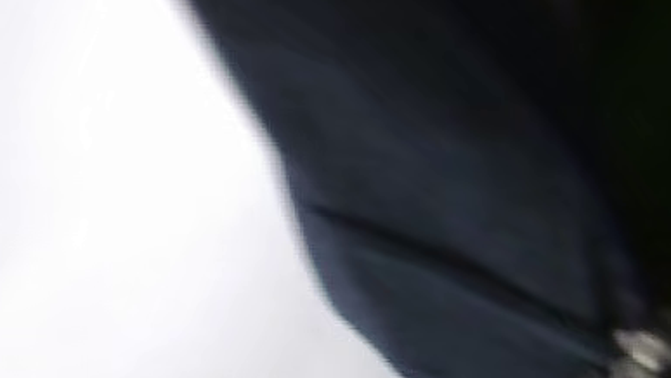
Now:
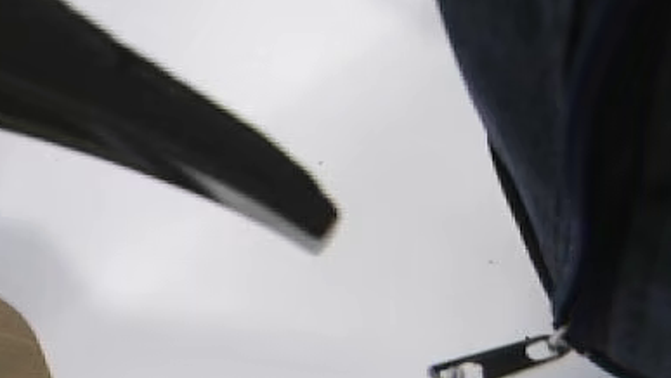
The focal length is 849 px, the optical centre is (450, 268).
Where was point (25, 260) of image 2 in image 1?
out of view
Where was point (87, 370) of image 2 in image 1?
out of view
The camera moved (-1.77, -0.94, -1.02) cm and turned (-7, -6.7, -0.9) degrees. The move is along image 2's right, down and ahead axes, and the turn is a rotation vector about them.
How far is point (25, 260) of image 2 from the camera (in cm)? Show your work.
Same point in image 1: out of view, so can't triangulate
Depth ~ 30.5 cm
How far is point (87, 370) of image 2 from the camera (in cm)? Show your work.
Same point in image 1: out of view, so can't triangulate
Depth ~ 28.1 cm
